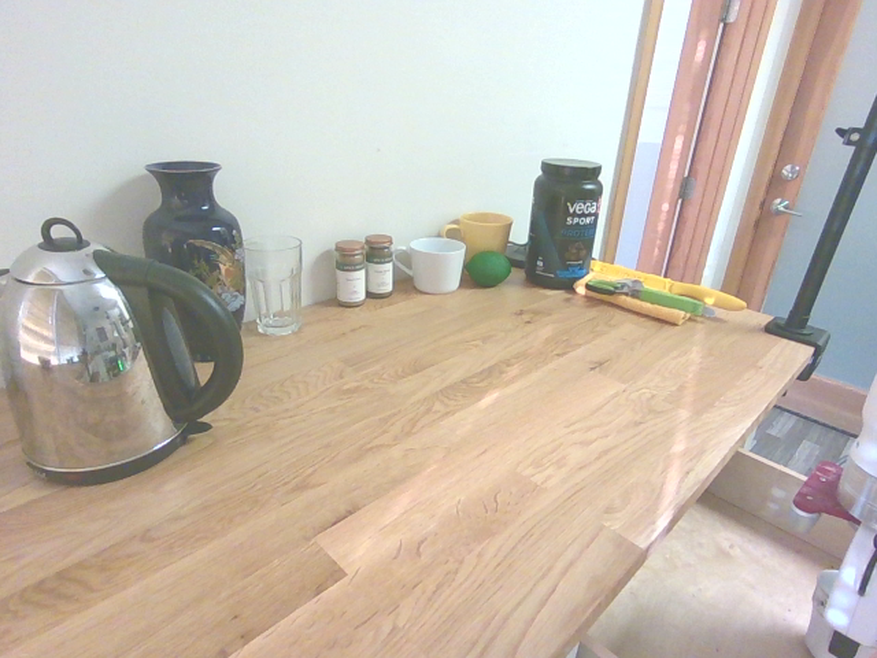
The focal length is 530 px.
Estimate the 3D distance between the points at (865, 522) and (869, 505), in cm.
1.8
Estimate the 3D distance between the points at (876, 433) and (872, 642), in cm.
16.6
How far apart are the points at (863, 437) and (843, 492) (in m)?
0.057
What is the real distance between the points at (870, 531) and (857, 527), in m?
0.024
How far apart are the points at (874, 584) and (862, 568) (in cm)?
1.3
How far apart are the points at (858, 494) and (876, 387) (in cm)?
9.7
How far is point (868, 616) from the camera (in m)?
0.424
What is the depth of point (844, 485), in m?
0.482
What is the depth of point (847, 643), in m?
0.520
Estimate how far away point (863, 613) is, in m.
0.426
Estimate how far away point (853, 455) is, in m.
0.476
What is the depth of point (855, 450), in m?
0.476
